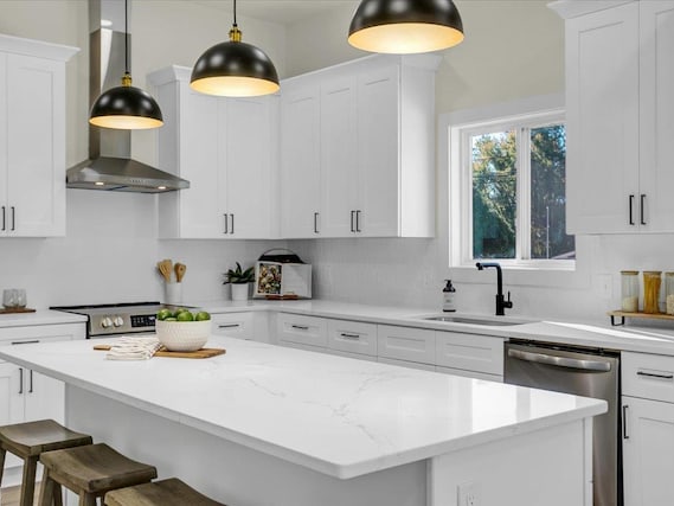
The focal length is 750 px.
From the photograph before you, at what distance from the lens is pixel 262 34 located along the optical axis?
240 inches

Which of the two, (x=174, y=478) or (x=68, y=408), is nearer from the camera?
(x=174, y=478)

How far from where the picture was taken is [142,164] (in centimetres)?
498

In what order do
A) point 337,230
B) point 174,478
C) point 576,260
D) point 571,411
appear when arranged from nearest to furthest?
point 571,411 < point 174,478 < point 576,260 < point 337,230

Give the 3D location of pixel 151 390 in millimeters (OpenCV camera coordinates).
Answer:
(-571, 422, 2287)

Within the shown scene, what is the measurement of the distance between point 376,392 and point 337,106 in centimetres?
331

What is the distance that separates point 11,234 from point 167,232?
117 centimetres

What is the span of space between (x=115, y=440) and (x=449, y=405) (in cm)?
154

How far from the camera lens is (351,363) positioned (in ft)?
9.19

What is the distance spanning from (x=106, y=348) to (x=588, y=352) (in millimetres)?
2133

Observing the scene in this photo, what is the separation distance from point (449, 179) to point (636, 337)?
1877 mm

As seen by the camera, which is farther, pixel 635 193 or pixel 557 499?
pixel 635 193

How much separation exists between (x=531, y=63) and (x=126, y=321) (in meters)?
2.91

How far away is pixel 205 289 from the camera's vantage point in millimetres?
5753

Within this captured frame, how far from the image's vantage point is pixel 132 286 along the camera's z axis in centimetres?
535

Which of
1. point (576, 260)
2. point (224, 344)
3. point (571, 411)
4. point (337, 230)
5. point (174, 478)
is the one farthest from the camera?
point (337, 230)

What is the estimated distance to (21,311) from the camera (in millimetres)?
4615

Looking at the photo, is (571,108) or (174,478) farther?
(571,108)

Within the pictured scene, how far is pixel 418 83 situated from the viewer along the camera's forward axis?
193 inches

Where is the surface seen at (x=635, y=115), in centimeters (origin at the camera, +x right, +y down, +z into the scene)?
(140, -64, 354)

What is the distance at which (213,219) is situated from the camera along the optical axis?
5400 mm

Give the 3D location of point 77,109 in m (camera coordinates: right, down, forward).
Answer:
(-1.75, -0.97, 5.02)

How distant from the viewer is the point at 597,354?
337 cm
